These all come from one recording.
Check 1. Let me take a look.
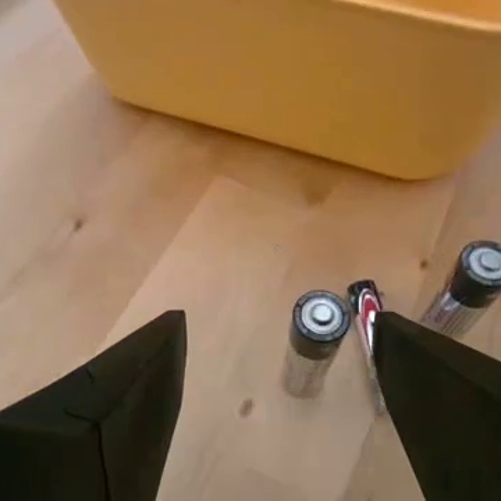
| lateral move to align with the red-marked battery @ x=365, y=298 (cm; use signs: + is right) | 3.1 |
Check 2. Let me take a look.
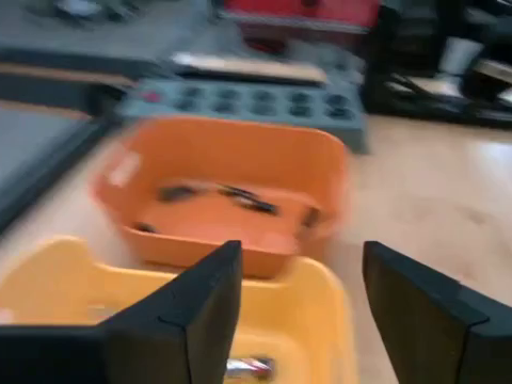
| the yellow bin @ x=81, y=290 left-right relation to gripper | left |
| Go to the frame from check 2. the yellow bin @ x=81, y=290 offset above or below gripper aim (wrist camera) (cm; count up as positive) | -9.3 |
